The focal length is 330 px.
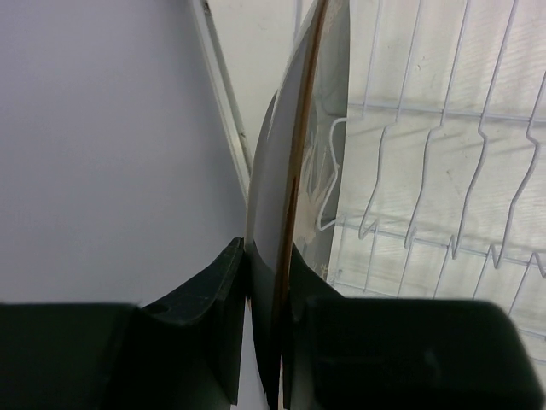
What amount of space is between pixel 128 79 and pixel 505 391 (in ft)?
1.050

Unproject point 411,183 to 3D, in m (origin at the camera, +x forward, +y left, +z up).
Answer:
(0.302, -0.124, 0.024)

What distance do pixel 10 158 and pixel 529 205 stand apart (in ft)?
1.232

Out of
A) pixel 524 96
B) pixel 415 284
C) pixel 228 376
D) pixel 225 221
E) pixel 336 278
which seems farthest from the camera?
pixel 225 221

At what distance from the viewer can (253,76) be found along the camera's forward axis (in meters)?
0.331

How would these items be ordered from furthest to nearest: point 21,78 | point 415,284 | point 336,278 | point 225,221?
point 225,221, point 336,278, point 415,284, point 21,78

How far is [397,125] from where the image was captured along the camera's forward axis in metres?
0.293

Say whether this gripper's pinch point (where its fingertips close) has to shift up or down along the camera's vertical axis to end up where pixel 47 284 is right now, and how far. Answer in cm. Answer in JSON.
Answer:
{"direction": "down", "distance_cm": 2.9}

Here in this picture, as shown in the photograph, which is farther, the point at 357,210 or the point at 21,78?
the point at 357,210

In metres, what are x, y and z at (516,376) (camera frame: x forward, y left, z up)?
(0.030, -0.022, -0.015)

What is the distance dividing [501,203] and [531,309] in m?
0.102

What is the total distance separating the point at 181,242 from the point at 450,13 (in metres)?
0.296

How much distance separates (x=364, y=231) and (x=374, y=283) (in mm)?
56

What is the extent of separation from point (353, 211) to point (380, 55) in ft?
0.464

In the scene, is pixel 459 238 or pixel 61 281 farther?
pixel 459 238

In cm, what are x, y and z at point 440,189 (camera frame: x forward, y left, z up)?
(29.4, -14.7, 1.8)

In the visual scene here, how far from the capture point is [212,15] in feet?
1.066

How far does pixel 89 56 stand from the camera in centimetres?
25.2

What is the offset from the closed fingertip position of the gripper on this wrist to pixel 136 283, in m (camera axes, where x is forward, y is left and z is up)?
(0.110, 0.102, -0.041)

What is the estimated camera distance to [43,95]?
21.6cm

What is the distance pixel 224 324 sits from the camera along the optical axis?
0.080 meters

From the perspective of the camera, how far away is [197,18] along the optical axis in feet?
1.146

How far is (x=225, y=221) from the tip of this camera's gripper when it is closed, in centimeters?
23.9

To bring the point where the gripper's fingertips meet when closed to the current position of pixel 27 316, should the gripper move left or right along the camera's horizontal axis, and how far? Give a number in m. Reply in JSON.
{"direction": "left", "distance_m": 0.019}

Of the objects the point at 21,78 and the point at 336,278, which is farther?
the point at 336,278

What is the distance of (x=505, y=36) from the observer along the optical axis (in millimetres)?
246

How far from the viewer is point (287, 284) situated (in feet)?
0.304
